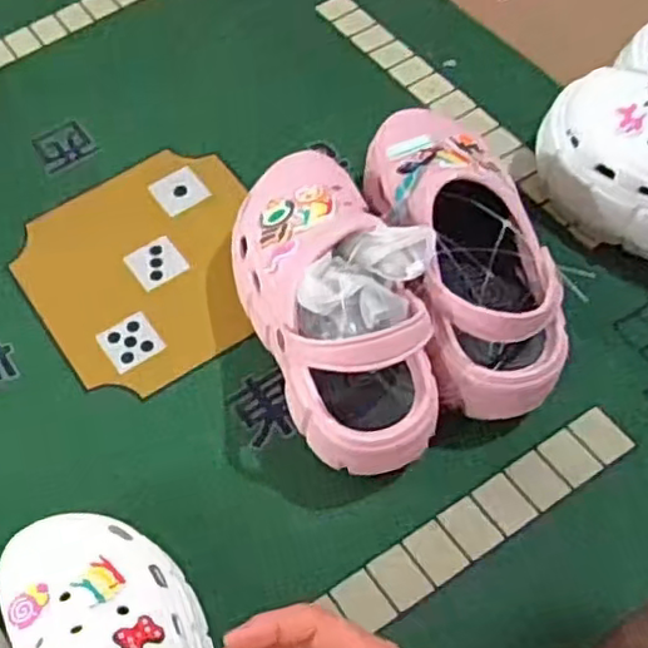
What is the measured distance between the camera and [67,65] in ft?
2.622

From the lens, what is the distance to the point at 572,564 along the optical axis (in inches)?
20.64

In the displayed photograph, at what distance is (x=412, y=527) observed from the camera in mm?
524

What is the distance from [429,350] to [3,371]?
13.25 inches

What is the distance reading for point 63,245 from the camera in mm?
667

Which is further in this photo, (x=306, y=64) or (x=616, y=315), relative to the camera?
(x=306, y=64)

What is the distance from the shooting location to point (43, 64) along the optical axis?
2.616ft

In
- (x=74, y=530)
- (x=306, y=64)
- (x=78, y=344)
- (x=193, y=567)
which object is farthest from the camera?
(x=306, y=64)

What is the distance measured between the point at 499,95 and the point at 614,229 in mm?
199

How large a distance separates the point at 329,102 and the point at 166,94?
0.166 m

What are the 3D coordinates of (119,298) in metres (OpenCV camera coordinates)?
(-0.174, -0.019, 0.637)

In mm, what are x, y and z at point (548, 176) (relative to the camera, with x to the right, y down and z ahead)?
(190, -123, 699)

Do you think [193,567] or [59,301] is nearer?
[193,567]

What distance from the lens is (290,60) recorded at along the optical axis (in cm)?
82.0

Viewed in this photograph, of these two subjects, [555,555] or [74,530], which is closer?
[74,530]

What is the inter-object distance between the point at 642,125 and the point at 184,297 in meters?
0.382

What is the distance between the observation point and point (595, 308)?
0.616 meters

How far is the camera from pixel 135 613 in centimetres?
41.9

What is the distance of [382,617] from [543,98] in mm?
505

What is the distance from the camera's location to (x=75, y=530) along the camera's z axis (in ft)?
1.497

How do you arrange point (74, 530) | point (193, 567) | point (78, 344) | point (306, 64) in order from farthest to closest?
point (306, 64) > point (78, 344) > point (193, 567) > point (74, 530)

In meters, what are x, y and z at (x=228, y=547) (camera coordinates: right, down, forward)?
(-0.069, 0.162, 0.532)

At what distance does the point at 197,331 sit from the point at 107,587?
0.795ft
